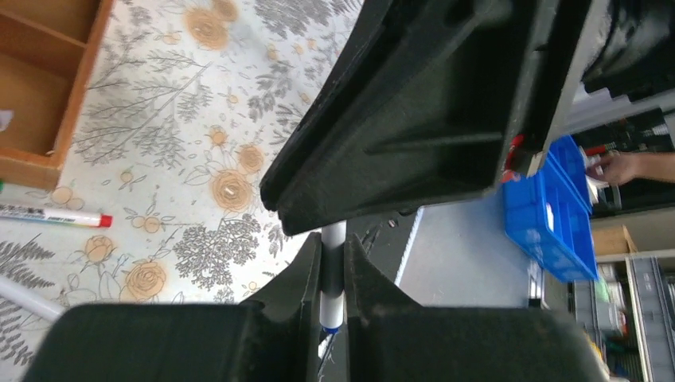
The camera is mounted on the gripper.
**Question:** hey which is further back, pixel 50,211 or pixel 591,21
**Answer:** pixel 50,211

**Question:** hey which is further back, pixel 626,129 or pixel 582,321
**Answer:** pixel 582,321

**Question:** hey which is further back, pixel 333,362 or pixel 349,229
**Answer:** pixel 349,229

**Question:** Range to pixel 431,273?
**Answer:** 20.2 inches

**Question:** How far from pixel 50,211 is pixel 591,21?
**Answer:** 11.8 inches

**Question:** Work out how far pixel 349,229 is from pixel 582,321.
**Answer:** 146.3 inches

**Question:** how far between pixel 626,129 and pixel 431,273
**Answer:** 38.8 inches

